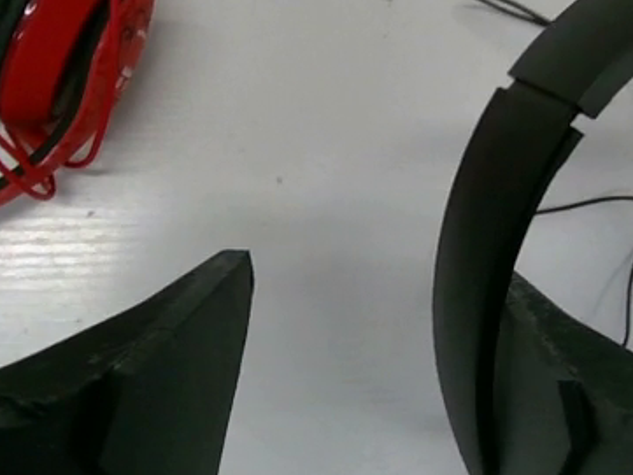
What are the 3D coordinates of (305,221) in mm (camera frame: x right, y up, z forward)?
(-5, 8, 346)

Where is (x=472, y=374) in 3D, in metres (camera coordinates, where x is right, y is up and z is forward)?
(0.029, -0.025, 0.125)

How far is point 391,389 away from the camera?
0.353 m

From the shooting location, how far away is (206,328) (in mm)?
124

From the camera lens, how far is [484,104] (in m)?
0.368

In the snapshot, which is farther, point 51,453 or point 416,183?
point 416,183

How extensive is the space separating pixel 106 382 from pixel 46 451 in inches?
0.59

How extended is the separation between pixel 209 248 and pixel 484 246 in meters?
0.230

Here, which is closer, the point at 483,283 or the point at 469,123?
the point at 483,283

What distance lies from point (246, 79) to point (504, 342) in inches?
10.07

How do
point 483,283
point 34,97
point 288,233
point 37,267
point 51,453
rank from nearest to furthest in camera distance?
point 51,453 → point 483,283 → point 34,97 → point 37,267 → point 288,233

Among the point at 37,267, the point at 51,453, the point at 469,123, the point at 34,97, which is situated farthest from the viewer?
the point at 469,123

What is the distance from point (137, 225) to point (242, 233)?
0.048 metres

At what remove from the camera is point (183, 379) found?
0.364 ft

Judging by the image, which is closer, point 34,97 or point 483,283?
point 483,283

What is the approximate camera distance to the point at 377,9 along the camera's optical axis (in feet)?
1.169

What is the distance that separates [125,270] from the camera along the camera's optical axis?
0.327m

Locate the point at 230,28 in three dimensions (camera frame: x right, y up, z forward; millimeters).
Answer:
(-42, 103, 340)

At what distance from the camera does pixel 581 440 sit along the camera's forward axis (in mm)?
69

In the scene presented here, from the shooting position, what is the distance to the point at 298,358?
1.127 feet

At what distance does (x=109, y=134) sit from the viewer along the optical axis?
1.072 feet

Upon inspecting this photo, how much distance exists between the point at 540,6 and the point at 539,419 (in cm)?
34.4

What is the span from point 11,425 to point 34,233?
0.274 meters
